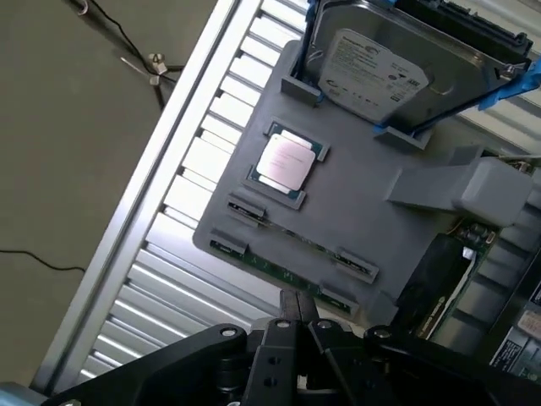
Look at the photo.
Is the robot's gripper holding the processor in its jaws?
No, the processor is sitting in a grey holder, away from the jaws.
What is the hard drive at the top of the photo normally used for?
Storing computer data
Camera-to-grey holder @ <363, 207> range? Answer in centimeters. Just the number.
30.4
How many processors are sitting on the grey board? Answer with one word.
One
